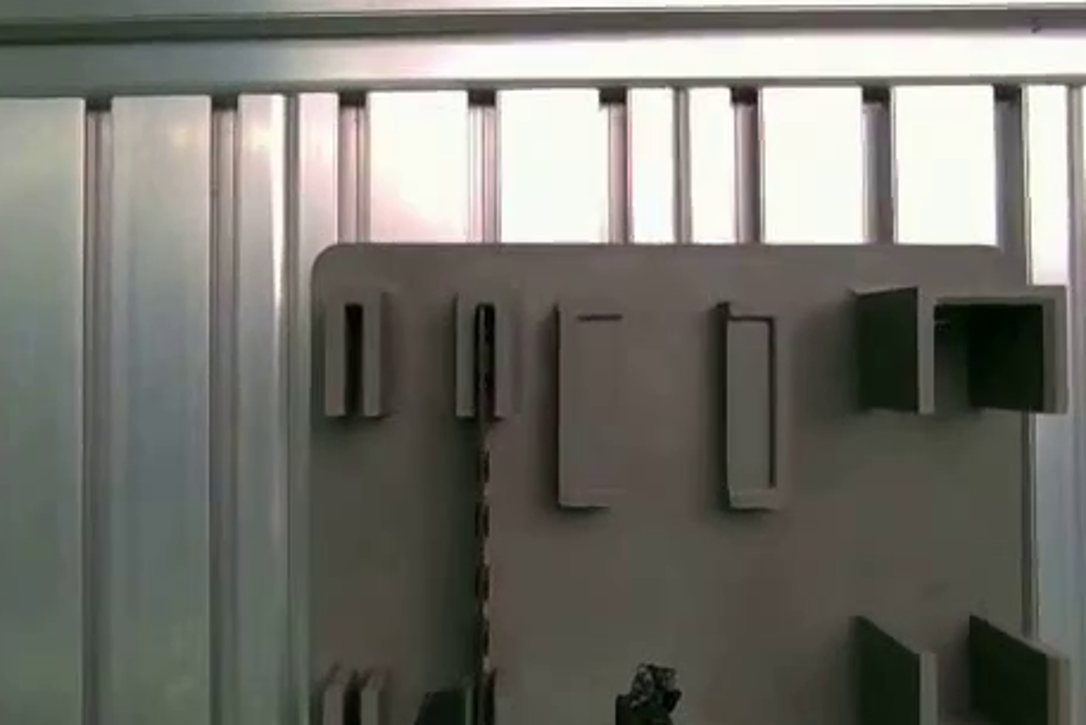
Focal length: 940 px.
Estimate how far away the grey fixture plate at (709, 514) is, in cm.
27.6
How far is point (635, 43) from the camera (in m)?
0.286
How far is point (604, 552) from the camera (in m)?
0.276
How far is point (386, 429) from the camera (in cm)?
27.9
